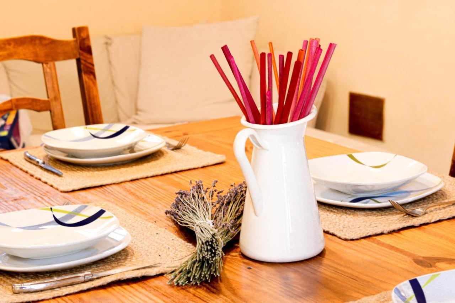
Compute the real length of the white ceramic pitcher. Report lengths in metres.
roughly 0.26 metres
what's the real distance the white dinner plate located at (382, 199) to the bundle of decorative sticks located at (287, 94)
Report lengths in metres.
roughly 0.36 metres
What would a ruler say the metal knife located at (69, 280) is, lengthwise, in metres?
roughly 0.24 metres
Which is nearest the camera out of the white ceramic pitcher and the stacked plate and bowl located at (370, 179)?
the white ceramic pitcher
